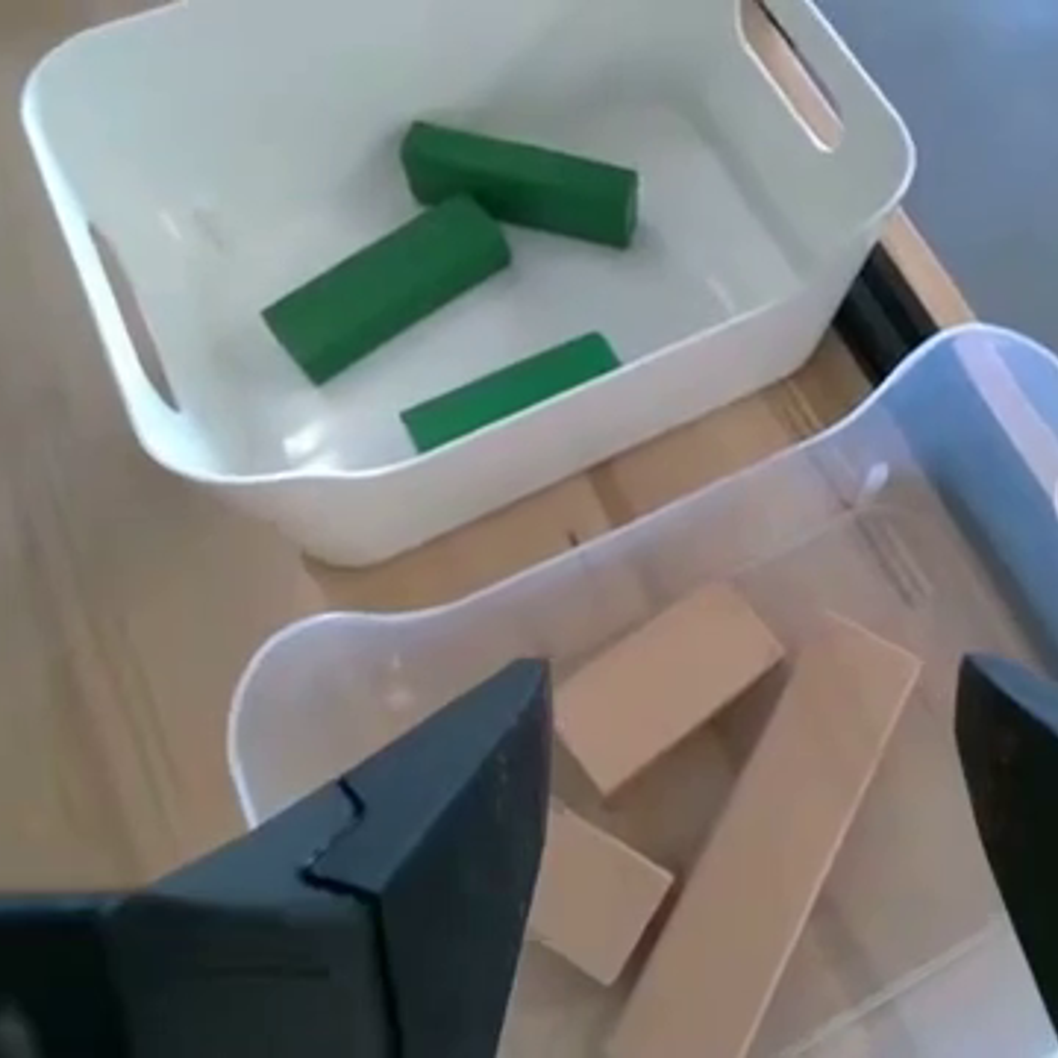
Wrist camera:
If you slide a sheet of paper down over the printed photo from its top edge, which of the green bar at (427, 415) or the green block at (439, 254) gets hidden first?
The green block
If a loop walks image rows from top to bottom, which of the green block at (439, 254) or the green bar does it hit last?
The green bar
